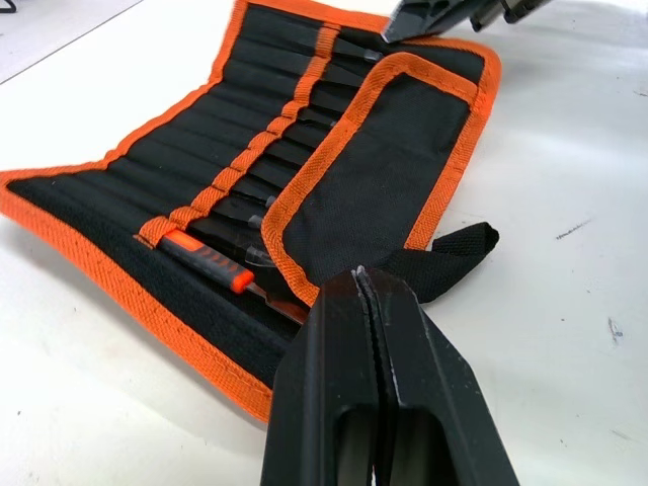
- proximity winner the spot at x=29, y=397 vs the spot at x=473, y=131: the spot at x=29, y=397
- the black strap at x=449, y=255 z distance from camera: 0.15 meters
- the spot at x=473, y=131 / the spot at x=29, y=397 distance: 0.21 meters
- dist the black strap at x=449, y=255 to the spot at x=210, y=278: 0.09 meters
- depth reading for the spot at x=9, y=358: 0.14 meters
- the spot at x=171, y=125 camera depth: 0.22 meters
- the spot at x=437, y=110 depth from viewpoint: 0.20 meters
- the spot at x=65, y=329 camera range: 0.15 meters
